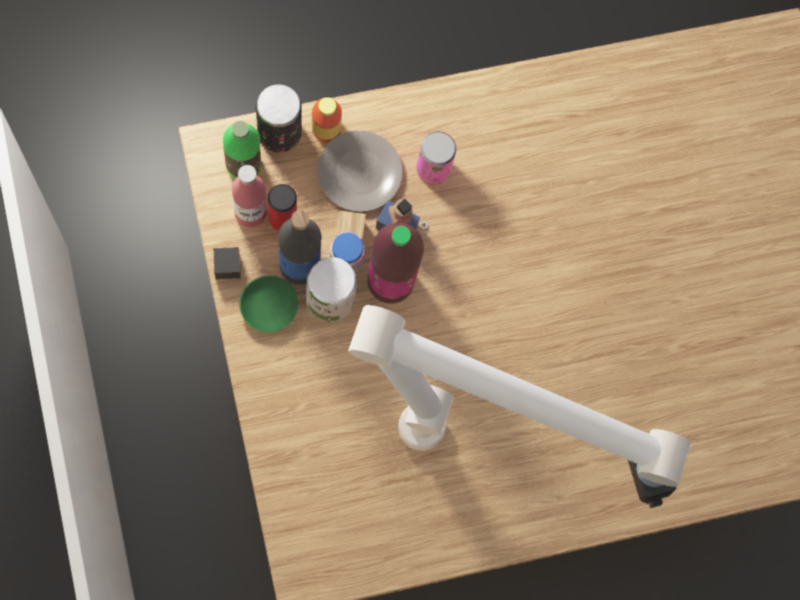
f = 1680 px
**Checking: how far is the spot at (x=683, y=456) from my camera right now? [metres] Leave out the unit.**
2.58

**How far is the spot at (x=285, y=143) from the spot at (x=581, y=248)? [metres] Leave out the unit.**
0.59

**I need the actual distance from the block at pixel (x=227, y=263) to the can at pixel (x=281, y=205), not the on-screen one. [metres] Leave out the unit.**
0.16

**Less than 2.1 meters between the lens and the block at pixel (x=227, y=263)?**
No.

